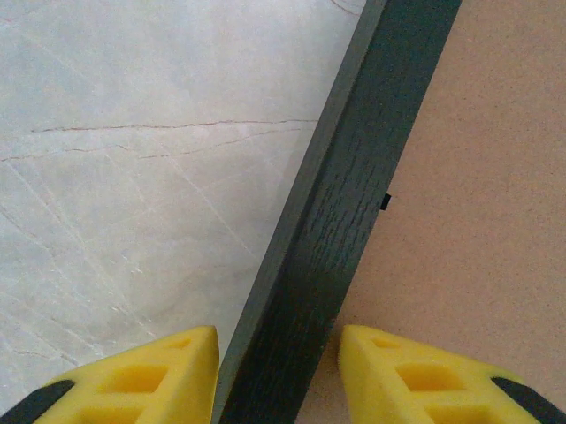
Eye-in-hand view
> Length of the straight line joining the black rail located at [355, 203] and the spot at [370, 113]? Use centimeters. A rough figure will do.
About 2 cm.
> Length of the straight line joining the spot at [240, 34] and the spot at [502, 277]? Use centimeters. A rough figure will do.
About 12 cm.
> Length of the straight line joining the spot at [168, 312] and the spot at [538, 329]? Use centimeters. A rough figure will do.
About 13 cm.
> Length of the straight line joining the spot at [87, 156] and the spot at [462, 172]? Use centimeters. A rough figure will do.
About 12 cm.
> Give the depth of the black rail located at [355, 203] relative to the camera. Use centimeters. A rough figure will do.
That's 8 cm.
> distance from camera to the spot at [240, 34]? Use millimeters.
Around 103 mm.
